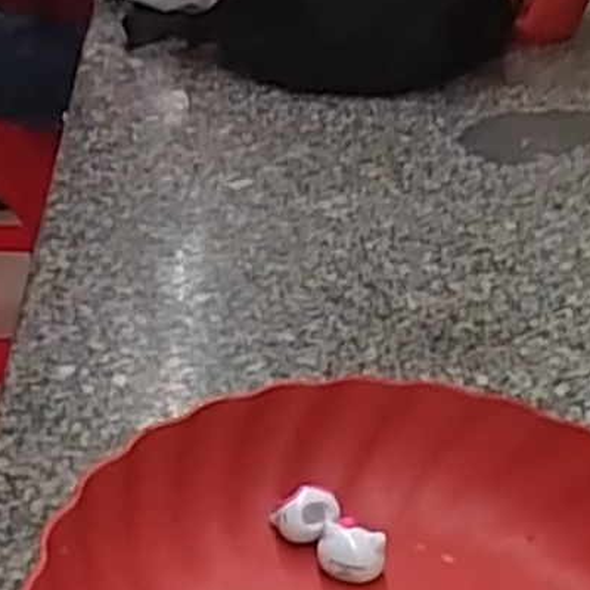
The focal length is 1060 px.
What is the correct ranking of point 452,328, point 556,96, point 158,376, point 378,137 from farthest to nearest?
1. point 556,96
2. point 378,137
3. point 452,328
4. point 158,376

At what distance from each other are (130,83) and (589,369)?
0.508m

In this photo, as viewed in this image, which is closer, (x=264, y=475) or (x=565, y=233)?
(x=264, y=475)

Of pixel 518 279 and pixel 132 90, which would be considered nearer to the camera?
pixel 518 279

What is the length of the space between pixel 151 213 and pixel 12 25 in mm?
776

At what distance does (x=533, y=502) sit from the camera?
1.415 feet

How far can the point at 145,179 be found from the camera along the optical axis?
0.744m

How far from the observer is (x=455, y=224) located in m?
0.705

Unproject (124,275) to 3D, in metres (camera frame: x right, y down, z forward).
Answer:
(-0.100, -0.012, 0.620)

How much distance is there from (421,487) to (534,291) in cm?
22.5

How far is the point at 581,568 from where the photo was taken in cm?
41.6

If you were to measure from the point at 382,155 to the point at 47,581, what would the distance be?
528 mm

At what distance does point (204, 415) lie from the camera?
425 mm

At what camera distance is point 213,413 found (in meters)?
0.428

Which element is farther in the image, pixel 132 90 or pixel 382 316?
pixel 132 90

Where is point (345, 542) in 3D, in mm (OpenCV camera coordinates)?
(20, 94, 399)

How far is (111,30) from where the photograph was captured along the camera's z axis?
1.054 metres

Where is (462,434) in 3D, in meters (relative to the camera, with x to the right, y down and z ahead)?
(0.070, 0.058, 0.440)

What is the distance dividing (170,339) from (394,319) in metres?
0.128

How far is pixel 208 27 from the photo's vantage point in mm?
989

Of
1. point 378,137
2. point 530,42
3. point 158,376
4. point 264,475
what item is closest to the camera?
point 264,475

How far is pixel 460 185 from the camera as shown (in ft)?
2.504

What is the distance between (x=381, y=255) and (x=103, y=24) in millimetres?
537
